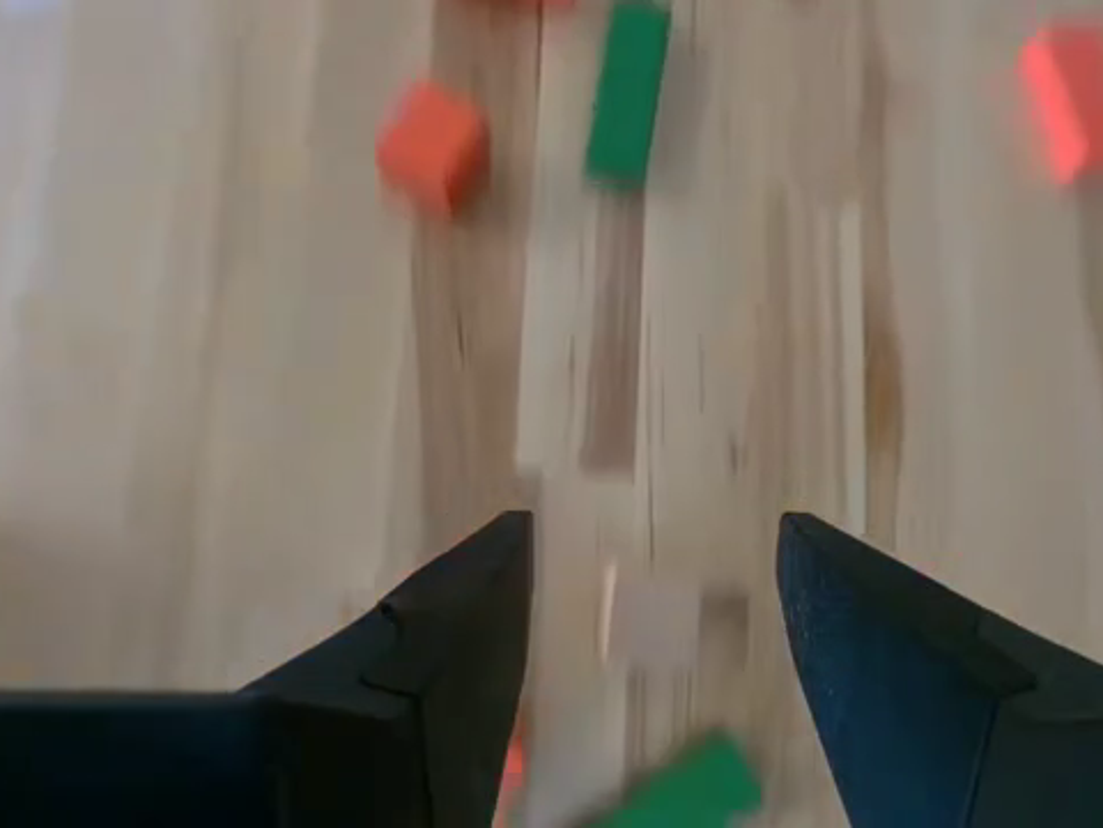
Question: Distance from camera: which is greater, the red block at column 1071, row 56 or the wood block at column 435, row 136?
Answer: the red block

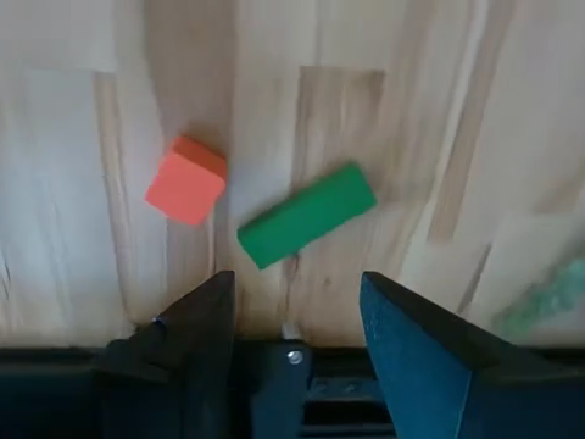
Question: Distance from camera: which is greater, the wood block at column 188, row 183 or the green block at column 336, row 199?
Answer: the green block

